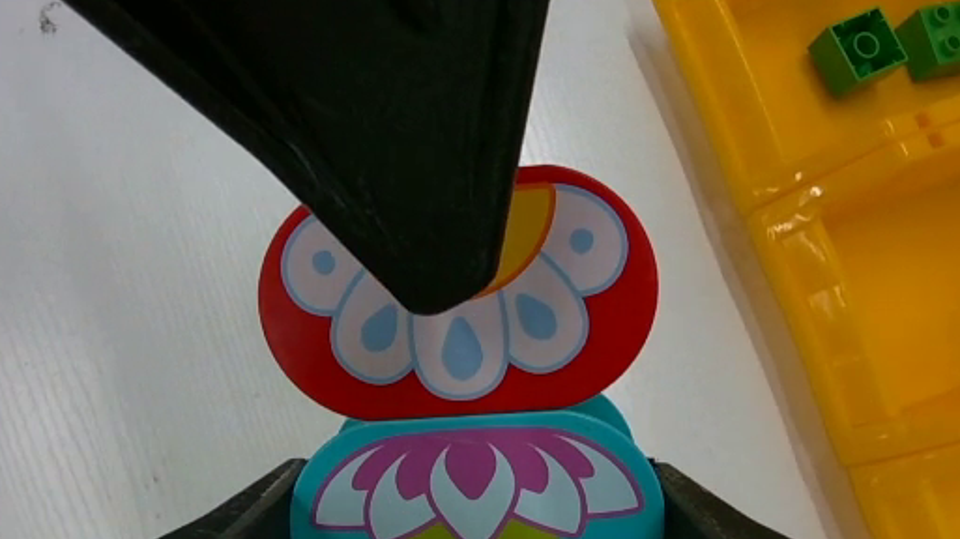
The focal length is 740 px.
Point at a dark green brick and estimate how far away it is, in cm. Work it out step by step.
Pixel: (944, 38)
Opposite edges: (932, 7), (956, 74)
Size in pixels = sqrt((956 - 932)**2 + (74 - 7)**2) = 71 px
Real size ~ 3.6 cm
Distance from the camera = focal length * real size / size in pixels = 740 * 3.6 / 71 = 37.5 cm
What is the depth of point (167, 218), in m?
0.325
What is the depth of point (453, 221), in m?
0.085
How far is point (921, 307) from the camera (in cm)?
36.1
